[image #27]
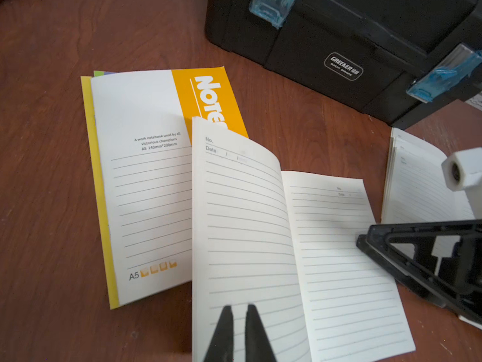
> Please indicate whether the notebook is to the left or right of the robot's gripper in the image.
left
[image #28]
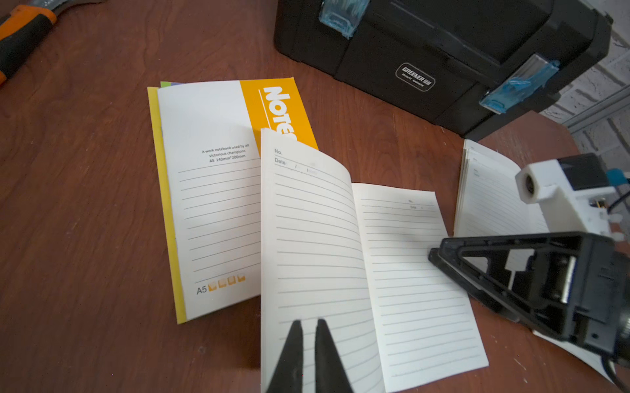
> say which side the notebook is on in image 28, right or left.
left
